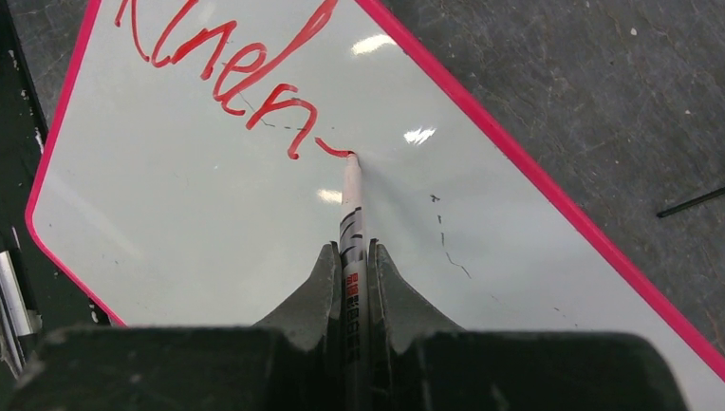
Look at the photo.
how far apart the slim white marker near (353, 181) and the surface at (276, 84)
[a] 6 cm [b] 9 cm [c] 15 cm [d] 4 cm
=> a
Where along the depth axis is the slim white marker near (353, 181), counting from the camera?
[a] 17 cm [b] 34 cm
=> a
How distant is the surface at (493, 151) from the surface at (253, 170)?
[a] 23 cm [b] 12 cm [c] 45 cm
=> b
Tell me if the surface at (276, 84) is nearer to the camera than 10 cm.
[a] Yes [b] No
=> b
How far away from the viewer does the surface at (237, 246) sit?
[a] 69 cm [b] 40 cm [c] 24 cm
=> c
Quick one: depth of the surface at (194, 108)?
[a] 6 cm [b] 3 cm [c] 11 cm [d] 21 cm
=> d
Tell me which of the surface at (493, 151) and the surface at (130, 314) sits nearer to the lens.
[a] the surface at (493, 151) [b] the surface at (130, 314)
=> a
